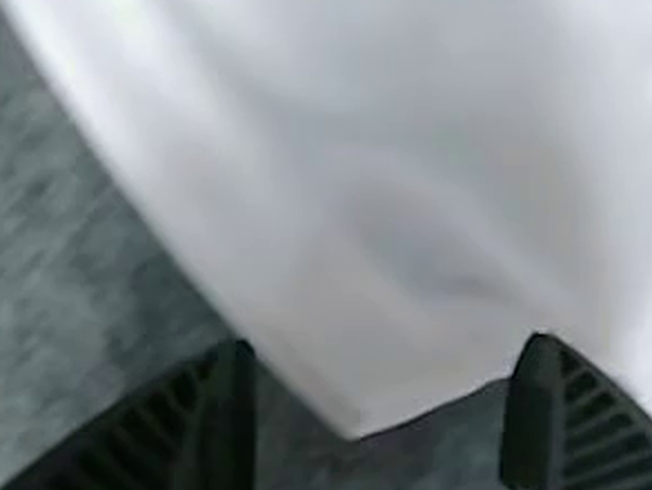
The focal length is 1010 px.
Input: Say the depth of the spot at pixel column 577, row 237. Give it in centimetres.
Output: 14.7 cm.
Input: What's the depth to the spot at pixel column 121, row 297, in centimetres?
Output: The depth is 14.2 cm.
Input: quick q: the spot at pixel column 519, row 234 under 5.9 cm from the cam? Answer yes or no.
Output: no
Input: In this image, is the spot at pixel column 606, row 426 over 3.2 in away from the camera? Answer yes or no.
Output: yes
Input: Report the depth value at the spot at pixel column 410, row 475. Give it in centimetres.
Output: Estimated at 14.1 cm.
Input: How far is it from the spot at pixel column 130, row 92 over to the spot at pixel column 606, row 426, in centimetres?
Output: About 7.9 cm, straight-line.
